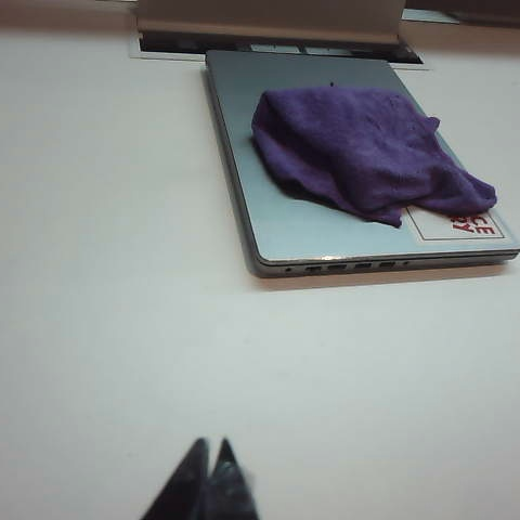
physical length of the rag at x=366, y=151: 22.2 centimeters
distance camera to the pale sticker at x=457, y=224: 42.3 centimeters
range the pale sticker at x=457, y=224 to the lid at x=295, y=222: 14.4 centimeters
